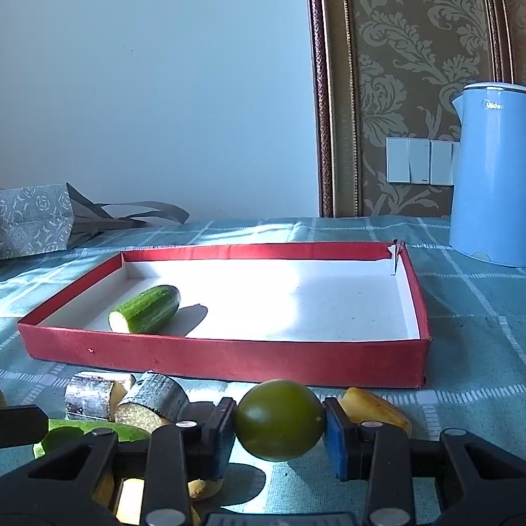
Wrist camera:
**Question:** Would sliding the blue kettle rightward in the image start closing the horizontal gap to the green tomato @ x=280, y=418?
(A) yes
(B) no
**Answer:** (B)

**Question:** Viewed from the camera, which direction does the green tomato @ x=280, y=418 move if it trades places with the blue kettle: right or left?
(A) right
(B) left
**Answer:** (A)

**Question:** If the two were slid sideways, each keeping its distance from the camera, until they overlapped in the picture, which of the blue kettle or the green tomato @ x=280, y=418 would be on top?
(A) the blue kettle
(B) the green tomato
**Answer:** (B)

